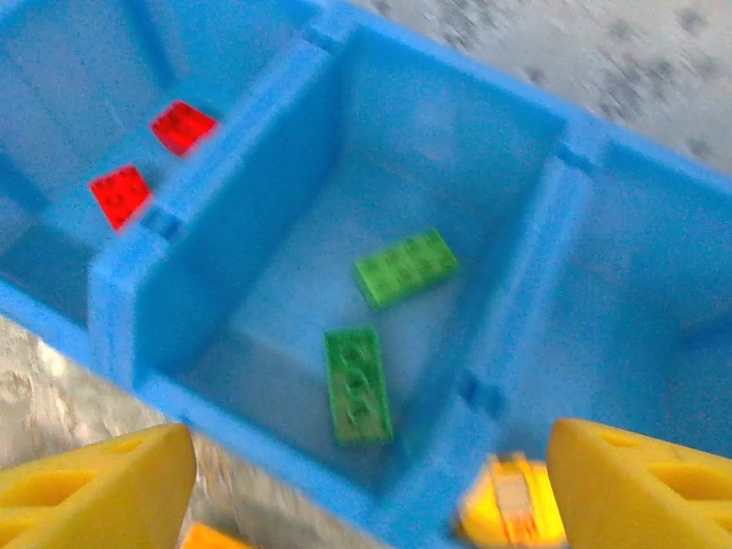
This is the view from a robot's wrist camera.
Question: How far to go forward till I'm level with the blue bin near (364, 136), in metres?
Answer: 0.267 m

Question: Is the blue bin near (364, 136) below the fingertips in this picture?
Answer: no

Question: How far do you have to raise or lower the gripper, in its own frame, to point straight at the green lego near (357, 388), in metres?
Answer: down by 0.098 m

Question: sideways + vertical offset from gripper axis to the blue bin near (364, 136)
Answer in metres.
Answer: left by 0.002 m, up by 0.025 m

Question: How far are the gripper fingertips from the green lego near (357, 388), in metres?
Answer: 0.168 m

